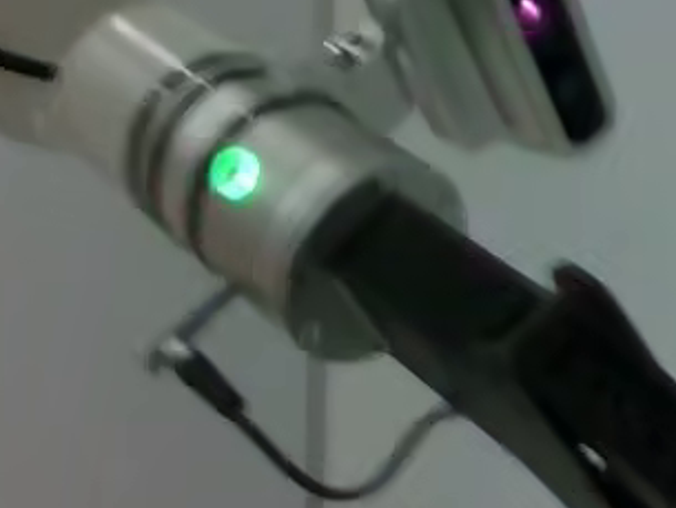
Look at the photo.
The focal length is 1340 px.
- depth of point column 7, row 362 (m): 1.27
- lens-to-point column 23, row 373 distance (m): 1.27
- measured distance point column 329, row 407 to point column 508, row 373 (m): 0.94
- point column 508, row 373 z-depth (m): 0.32
- which farther point column 648, row 298 or point column 346, row 453: point column 346, row 453
- depth of point column 351, row 92 (m): 0.42
- Euclidean distance point column 648, row 298 to point column 351, row 92 (m): 0.34
